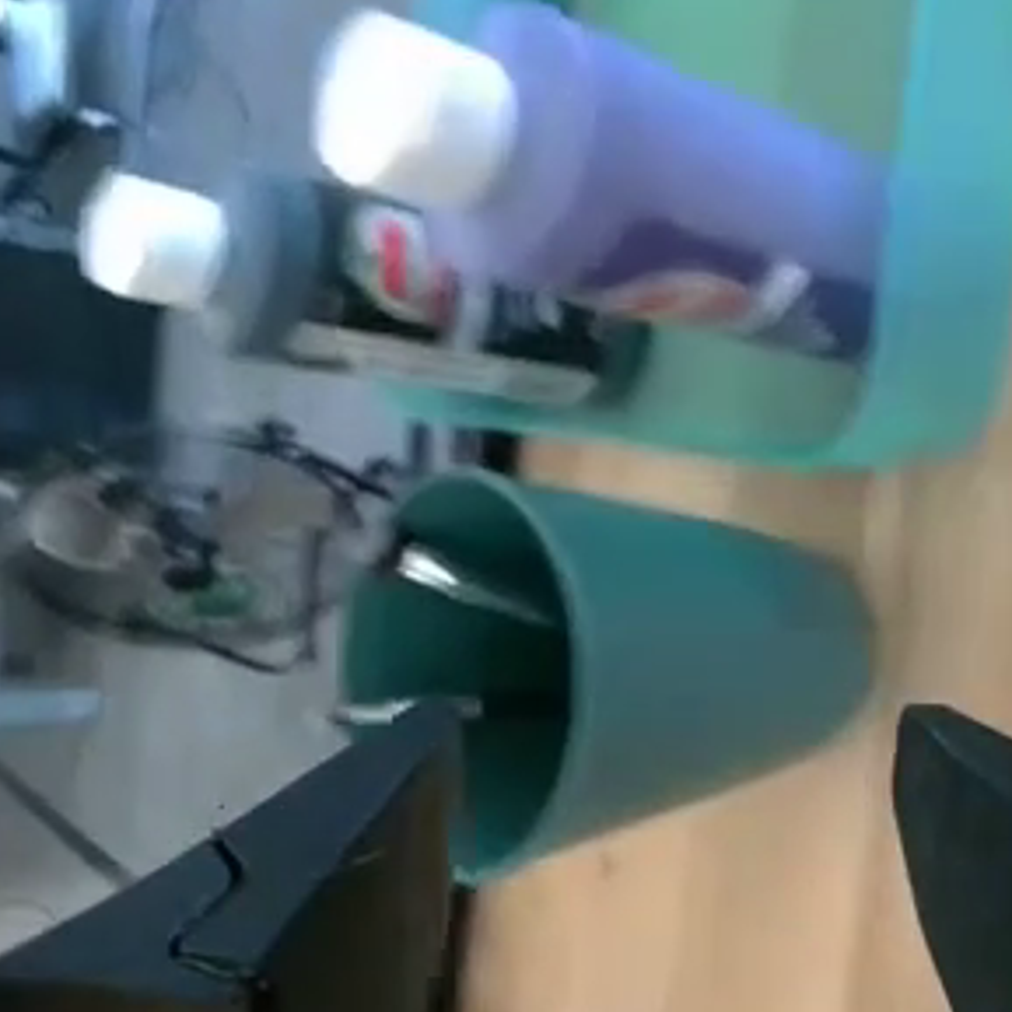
If columns are counted from the image's right edge, is the purple bottle at <625, 190>'s column number minus the white cap at <414, 106>'s negative or positive?
Answer: Negative.
Which of the white cap at <414, 106> or the purple bottle at <625, 190> could be slid right, as the camera sees it, without getting any closer to the other?
Answer: The purple bottle.
